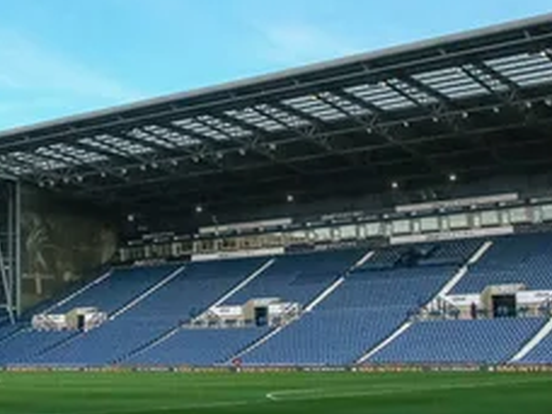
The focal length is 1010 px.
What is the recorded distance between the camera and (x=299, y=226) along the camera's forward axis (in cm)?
6826

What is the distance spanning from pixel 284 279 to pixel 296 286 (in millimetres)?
1882

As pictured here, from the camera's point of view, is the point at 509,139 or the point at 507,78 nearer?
the point at 507,78

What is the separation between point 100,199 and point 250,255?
11.9 m

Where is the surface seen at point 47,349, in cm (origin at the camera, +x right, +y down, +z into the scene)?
(-1424, 896, 6170)

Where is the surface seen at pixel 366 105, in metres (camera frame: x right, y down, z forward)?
(4.15, -4.78, 48.30)

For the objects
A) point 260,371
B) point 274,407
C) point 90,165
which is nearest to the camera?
point 274,407

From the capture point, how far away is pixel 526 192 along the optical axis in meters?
60.7

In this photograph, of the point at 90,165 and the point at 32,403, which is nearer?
the point at 32,403

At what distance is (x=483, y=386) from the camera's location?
31.3 meters

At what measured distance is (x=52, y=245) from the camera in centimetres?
7169

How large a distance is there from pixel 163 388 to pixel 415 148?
28.2m

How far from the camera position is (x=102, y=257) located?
76.5 metres

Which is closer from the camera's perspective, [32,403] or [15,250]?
[32,403]

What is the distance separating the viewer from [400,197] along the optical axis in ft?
212

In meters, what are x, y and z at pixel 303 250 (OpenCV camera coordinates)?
(1.72, 2.86, 67.33)

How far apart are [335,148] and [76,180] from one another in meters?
18.8

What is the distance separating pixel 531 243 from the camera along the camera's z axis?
5838 cm

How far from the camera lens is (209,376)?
42.9 m

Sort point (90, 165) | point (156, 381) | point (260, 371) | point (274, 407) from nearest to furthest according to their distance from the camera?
1. point (274, 407)
2. point (156, 381)
3. point (260, 371)
4. point (90, 165)

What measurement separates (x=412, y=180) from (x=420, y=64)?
2201 cm

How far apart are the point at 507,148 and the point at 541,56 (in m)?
16.2

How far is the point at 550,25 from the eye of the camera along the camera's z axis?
3832cm
